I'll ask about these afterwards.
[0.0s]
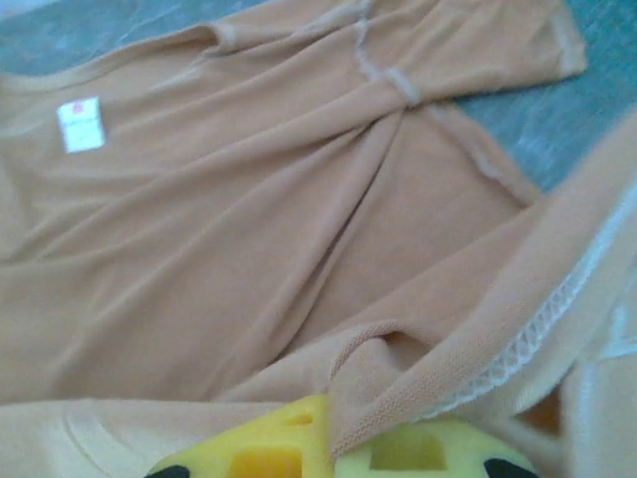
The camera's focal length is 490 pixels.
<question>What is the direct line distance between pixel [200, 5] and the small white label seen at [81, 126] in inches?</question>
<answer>5.6 inches.</answer>
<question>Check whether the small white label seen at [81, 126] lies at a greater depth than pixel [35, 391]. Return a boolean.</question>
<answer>True</answer>
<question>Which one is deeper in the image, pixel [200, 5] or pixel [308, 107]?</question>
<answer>Pixel [200, 5].</answer>
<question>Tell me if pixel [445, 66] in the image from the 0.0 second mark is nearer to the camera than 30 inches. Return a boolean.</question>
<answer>True</answer>
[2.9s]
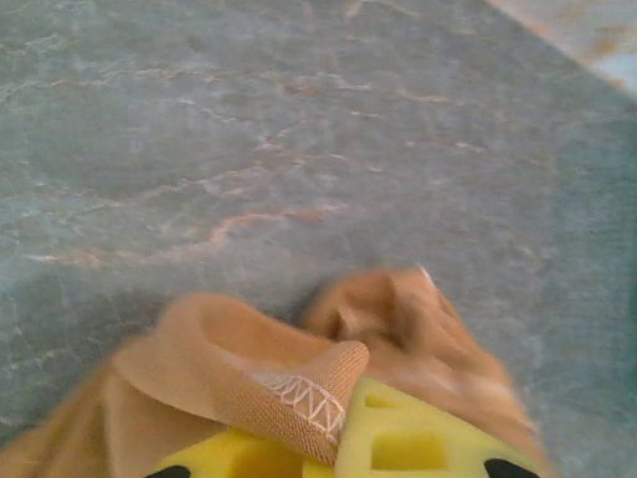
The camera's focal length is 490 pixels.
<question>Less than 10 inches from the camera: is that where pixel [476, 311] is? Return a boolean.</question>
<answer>False</answer>
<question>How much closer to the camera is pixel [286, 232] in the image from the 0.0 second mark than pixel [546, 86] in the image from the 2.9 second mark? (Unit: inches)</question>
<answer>6.3 inches.</answer>
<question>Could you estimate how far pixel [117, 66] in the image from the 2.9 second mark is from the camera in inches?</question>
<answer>10.9 inches.</answer>
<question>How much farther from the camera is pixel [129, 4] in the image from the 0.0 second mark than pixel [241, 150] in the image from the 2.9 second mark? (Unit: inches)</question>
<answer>3.8 inches.</answer>
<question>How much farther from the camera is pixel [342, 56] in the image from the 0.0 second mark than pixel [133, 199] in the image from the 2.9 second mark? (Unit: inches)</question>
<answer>3.4 inches.</answer>
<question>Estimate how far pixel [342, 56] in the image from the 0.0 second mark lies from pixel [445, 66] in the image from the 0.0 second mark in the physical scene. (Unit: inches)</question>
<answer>3.0 inches.</answer>
